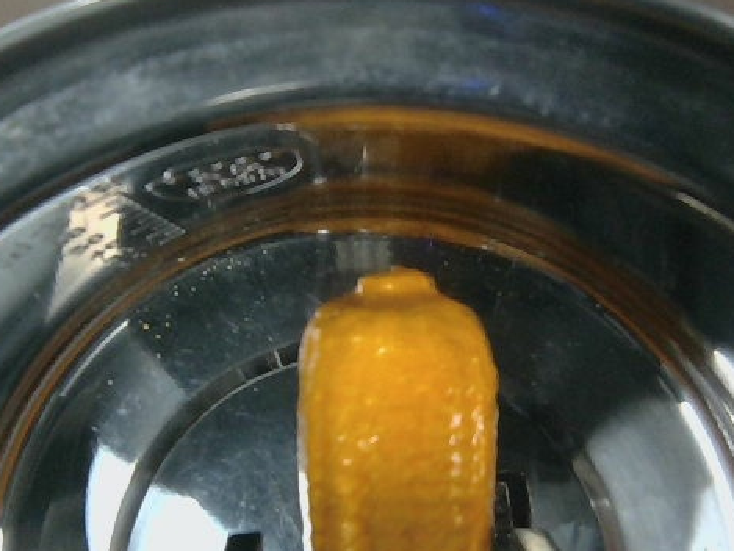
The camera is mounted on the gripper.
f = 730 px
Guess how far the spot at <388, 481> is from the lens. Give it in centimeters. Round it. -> 15 centimeters
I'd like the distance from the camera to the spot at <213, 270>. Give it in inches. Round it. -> 8 inches
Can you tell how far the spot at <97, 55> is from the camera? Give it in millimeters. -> 117 millimeters
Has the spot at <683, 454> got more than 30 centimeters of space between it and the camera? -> no
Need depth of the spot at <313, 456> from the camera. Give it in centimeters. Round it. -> 16 centimeters
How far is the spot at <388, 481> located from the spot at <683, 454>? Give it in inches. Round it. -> 3 inches
